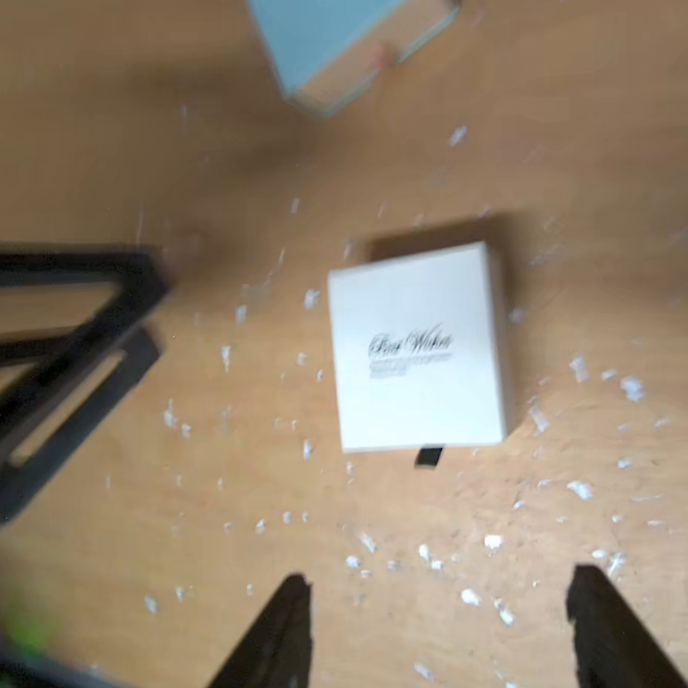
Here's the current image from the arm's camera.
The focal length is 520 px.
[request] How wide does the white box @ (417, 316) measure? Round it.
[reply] 0.08 metres wide.
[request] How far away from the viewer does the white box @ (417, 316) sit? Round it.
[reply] About 0.23 metres from the camera.
